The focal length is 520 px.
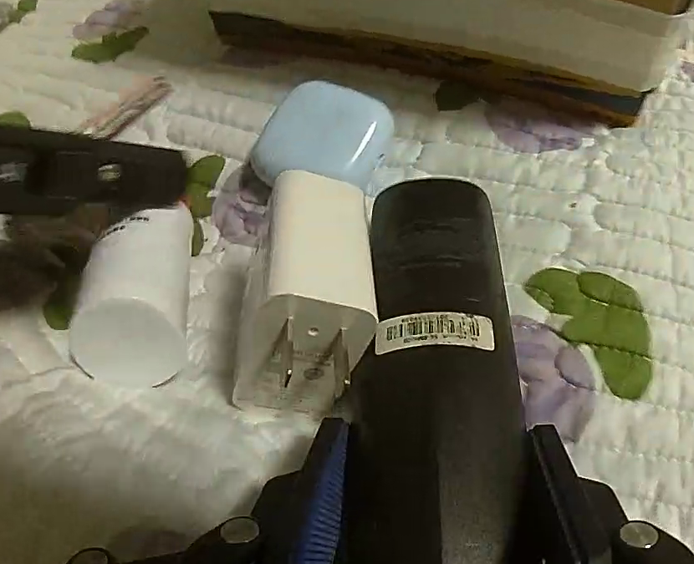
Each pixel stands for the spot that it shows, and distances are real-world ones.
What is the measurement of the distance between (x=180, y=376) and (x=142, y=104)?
5.75 inches

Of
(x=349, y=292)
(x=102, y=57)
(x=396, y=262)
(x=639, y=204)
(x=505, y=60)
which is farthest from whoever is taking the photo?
(x=102, y=57)

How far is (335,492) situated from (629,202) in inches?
5.32

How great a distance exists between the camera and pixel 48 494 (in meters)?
0.100

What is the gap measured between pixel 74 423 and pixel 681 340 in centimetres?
16.5

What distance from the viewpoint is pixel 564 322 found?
13.5cm

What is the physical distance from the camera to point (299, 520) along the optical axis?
0.257 feet

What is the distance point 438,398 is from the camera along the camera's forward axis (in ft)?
0.336

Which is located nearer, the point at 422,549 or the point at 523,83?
the point at 422,549

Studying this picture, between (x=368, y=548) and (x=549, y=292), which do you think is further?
(x=549, y=292)

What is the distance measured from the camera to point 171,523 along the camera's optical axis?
102 mm

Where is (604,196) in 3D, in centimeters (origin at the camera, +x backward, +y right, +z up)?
(-15.9, 8.7, 3.0)

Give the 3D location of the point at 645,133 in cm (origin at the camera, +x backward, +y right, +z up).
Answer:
(-17.5, 11.7, 6.2)

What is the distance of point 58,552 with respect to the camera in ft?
0.302

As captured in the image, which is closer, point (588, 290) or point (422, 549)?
point (422, 549)

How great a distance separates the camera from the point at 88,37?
25.7 centimetres

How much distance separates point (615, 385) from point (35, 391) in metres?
0.154

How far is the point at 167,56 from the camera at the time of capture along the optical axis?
237 mm

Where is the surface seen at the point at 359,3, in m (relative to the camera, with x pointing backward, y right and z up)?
(-0.179, 0.001, 0.107)

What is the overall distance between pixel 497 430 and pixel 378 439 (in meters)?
0.024

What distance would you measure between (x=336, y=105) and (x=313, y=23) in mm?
47

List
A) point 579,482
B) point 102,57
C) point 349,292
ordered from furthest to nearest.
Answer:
point 102,57 > point 349,292 > point 579,482

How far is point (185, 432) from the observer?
0.126 meters
